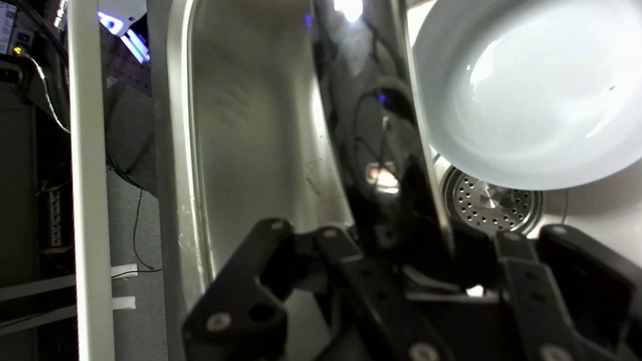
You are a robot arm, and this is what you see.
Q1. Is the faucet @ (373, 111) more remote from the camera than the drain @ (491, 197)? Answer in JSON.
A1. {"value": false}

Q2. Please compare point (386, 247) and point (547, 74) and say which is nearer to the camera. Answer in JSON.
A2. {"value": "point (386, 247)"}

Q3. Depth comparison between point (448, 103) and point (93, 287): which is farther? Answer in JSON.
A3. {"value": "point (448, 103)"}

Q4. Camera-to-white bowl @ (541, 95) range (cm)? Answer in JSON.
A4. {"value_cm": 32.1}

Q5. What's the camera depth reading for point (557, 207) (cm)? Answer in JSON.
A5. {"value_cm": 31.7}

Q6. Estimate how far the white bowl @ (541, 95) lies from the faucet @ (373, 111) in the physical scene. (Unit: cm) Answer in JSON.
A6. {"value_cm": 26.4}

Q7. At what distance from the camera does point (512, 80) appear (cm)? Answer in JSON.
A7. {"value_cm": 33.3}

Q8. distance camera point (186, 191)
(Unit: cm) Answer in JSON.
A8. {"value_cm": 31.2}

